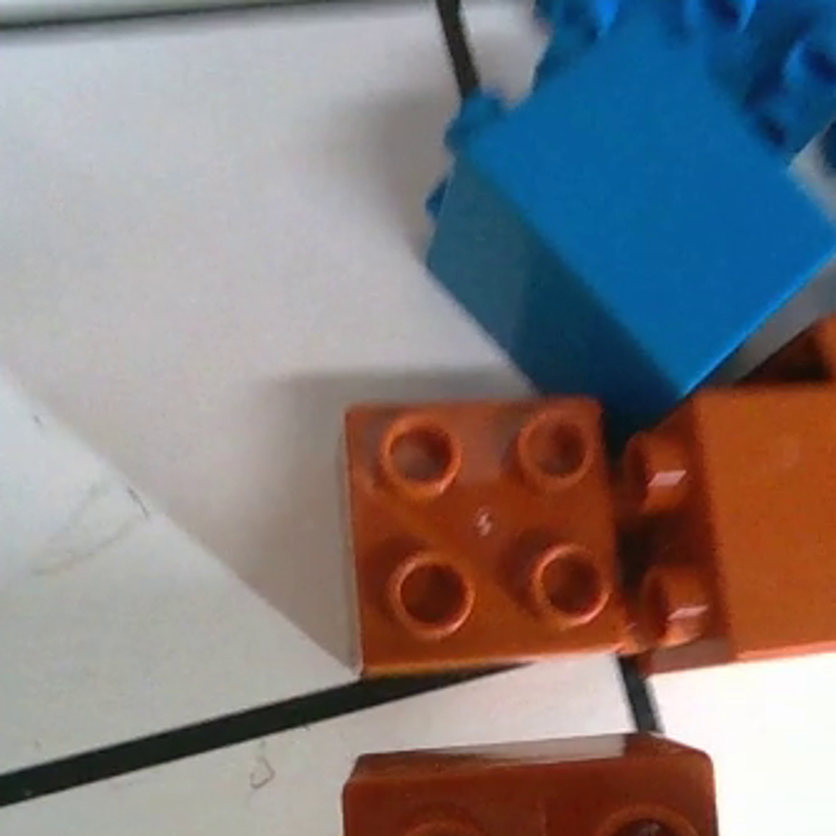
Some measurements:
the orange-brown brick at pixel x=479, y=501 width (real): 0.030 meters
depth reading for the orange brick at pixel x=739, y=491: 0.113 meters
